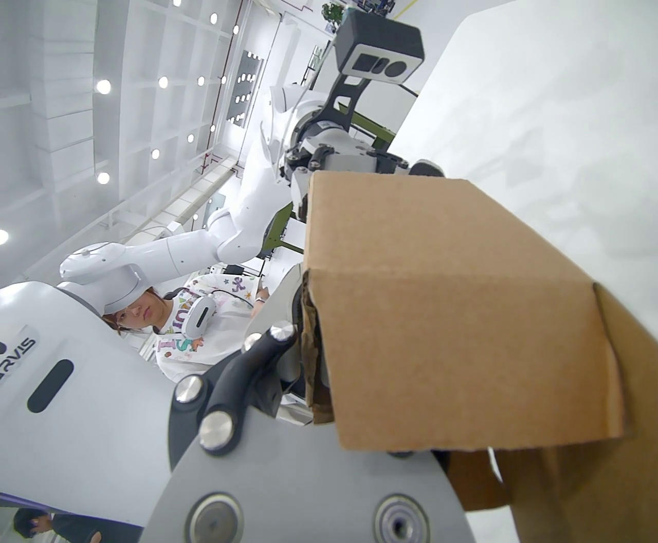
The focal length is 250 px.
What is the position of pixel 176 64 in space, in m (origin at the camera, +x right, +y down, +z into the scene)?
(-2.735, -3.590, 4.336)

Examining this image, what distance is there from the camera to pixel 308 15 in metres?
4.360

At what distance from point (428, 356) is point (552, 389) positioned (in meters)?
0.032

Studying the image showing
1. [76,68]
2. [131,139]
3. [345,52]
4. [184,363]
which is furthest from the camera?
[131,139]

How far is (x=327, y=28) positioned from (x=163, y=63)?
3007 mm

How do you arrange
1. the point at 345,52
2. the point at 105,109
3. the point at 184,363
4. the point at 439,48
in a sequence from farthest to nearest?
1. the point at 105,109
2. the point at 439,48
3. the point at 184,363
4. the point at 345,52

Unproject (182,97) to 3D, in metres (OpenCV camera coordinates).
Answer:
(-2.894, -3.266, 4.855)

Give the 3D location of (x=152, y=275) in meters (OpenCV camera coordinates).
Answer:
(-0.360, 0.040, 0.506)

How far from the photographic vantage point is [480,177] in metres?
0.271

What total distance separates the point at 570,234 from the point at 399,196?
6.52 inches

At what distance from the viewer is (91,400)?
30.4 cm

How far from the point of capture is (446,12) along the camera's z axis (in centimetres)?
169.6

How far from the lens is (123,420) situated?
326 mm

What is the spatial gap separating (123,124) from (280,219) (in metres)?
4.877

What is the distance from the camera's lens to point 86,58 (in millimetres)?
3122

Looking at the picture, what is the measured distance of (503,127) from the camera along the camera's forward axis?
25.9cm

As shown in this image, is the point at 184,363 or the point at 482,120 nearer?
the point at 482,120

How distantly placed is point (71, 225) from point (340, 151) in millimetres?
5713

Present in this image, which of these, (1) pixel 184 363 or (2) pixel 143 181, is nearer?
(1) pixel 184 363

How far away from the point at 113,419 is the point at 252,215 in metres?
0.378

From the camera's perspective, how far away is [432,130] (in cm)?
40.2

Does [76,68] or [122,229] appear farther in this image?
[122,229]

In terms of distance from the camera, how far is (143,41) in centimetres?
358.8
